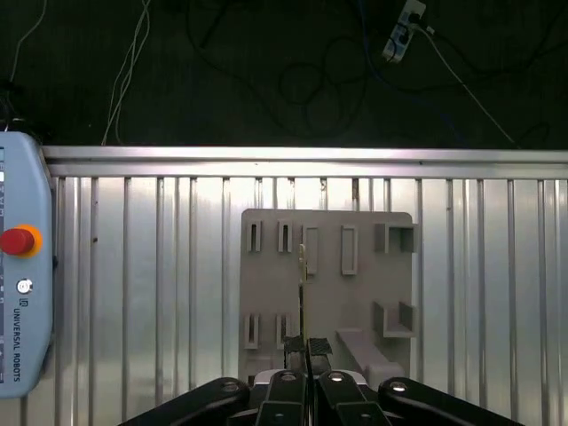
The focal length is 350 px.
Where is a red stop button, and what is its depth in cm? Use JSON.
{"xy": [16, 241], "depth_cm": 36.8}
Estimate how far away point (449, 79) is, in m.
1.31
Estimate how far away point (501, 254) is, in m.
0.44
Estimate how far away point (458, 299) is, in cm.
43.6
